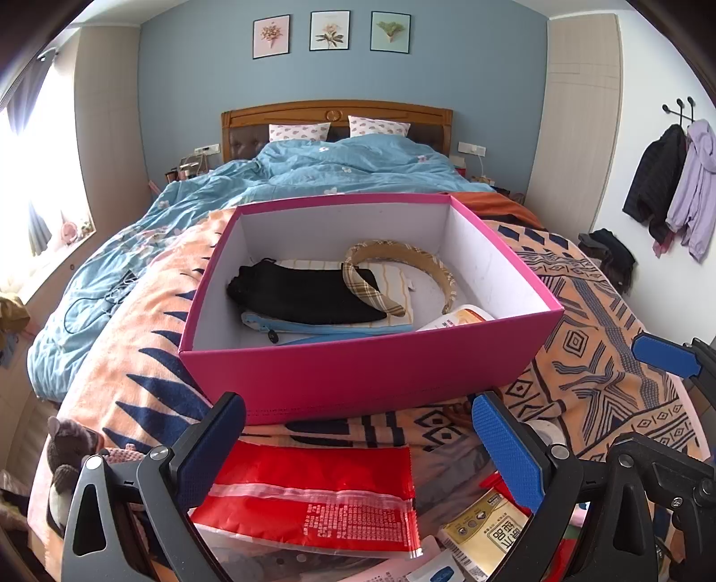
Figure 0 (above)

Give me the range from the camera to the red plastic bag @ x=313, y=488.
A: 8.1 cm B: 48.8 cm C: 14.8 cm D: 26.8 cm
C
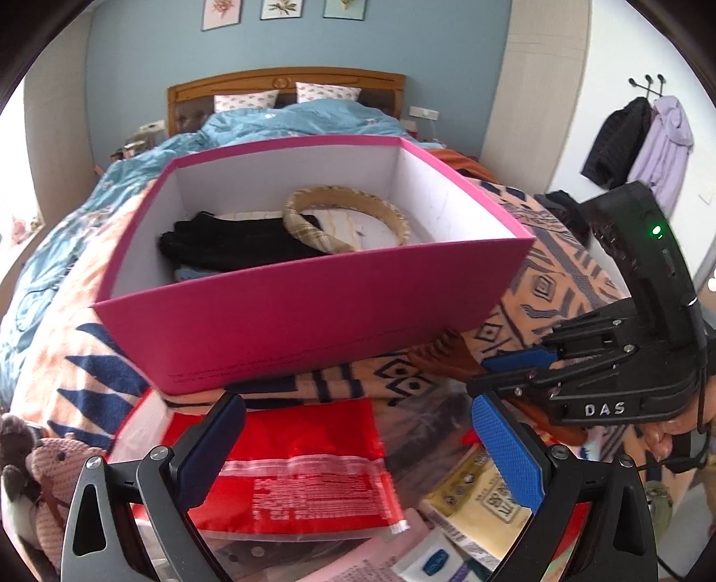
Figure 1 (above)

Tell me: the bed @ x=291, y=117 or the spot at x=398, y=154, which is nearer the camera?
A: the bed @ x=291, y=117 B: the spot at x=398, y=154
B
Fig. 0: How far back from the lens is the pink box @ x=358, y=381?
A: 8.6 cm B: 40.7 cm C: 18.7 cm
C
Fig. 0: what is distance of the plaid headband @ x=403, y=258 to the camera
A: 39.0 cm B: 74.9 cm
A
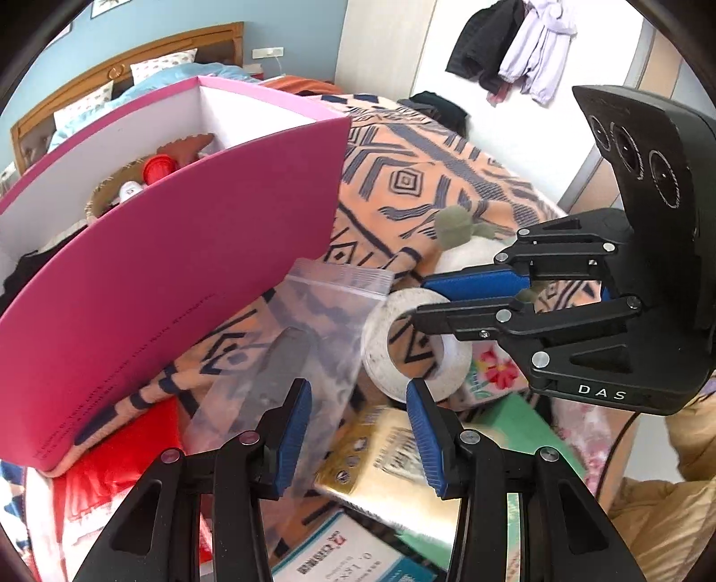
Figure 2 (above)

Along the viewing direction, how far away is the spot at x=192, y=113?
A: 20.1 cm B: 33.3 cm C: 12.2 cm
A
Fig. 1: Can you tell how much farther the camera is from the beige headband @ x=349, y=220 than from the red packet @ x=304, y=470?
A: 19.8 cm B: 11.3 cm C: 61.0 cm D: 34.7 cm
A
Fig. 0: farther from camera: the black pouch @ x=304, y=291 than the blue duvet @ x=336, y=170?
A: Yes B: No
B
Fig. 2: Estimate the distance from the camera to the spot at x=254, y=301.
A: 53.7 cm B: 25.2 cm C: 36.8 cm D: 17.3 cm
D
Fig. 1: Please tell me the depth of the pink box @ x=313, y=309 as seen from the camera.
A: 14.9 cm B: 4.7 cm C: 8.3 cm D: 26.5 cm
A
